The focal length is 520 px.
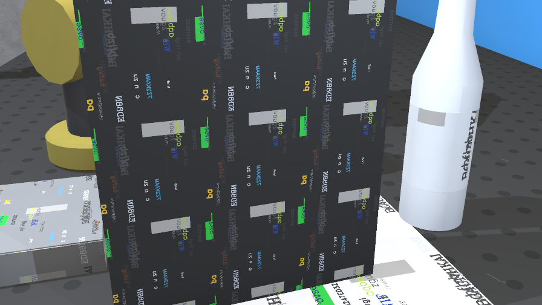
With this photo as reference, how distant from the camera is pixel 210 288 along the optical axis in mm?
374

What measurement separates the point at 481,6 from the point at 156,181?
1272 millimetres

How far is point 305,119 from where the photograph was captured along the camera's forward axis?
351 mm

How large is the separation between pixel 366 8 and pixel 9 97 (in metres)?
0.773

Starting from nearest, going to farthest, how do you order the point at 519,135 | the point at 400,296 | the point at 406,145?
the point at 400,296, the point at 406,145, the point at 519,135

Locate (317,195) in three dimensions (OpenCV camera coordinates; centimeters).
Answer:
(3.4, 3.1, 37.7)

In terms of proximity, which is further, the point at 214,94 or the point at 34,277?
the point at 34,277

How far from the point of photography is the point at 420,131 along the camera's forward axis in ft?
1.517

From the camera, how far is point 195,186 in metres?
0.342

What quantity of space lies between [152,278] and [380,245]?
0.208m

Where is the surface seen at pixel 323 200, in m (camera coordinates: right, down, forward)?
(0.039, 0.035, 0.380)

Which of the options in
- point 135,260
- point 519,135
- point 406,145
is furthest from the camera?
point 519,135

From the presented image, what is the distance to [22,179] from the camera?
1.953ft

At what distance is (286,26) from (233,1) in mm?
37

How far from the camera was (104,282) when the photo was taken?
414 mm

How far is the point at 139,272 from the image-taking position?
1.150 ft

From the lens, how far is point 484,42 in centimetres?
135.8

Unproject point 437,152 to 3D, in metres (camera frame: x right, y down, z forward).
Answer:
(0.146, 0.000, 0.459)

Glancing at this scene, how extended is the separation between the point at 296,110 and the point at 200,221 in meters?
0.098

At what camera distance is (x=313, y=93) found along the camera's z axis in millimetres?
346

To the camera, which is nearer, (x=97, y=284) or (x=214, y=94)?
(x=214, y=94)

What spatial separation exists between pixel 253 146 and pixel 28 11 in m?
0.377
